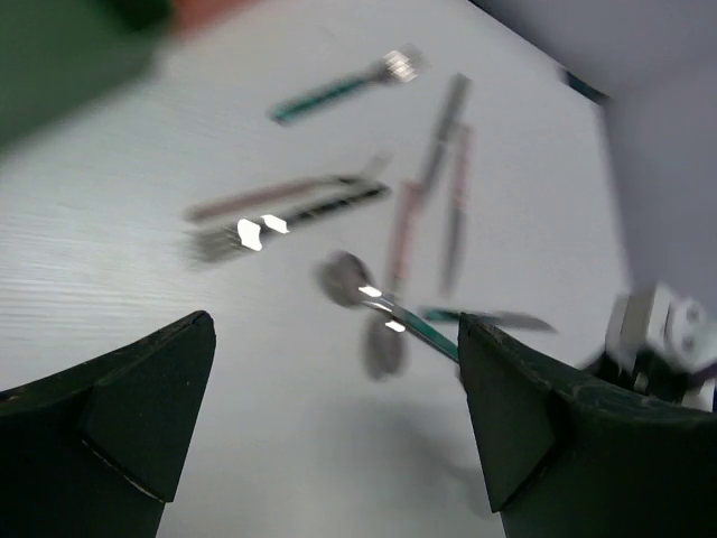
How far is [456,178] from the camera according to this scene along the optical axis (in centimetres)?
53.8

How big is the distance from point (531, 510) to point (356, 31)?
0.502 m

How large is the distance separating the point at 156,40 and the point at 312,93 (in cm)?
14.8

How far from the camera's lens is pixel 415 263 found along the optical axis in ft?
1.534

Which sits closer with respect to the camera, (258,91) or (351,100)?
(258,91)

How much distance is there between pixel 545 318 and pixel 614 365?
36.5cm

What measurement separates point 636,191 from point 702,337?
684mm

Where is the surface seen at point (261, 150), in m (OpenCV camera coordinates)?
(-0.077, -0.106, 0.381)

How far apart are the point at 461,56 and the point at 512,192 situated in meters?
0.197

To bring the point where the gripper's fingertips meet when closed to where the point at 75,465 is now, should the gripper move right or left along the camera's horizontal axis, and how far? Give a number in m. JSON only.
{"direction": "left", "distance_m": 0.043}

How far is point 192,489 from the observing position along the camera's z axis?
29.9cm

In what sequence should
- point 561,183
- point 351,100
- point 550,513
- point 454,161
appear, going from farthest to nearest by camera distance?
point 561,183, point 454,161, point 351,100, point 550,513

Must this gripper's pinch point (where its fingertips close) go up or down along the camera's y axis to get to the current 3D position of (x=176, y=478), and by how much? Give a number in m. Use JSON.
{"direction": "down", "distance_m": 0.039}

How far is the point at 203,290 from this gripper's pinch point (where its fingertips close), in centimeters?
20.8

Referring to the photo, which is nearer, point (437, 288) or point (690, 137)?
point (437, 288)

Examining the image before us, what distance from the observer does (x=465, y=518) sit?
0.445m

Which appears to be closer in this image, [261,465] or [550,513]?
[550,513]

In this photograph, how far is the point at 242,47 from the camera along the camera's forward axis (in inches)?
15.27

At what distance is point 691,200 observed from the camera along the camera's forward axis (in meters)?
0.711

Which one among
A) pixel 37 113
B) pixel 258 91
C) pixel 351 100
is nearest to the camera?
pixel 37 113

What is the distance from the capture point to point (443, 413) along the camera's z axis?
1.487ft

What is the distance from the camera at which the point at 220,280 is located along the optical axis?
0.338m

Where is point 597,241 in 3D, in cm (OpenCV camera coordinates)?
(42.1, -5.4, 74.3)

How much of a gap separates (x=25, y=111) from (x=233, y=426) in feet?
0.827

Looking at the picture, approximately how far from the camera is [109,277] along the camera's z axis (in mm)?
292

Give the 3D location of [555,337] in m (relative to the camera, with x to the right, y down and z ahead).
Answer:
(0.284, 0.089, 0.606)

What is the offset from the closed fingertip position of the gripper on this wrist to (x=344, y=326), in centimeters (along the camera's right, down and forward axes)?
(0.0, 3.2, 24.9)
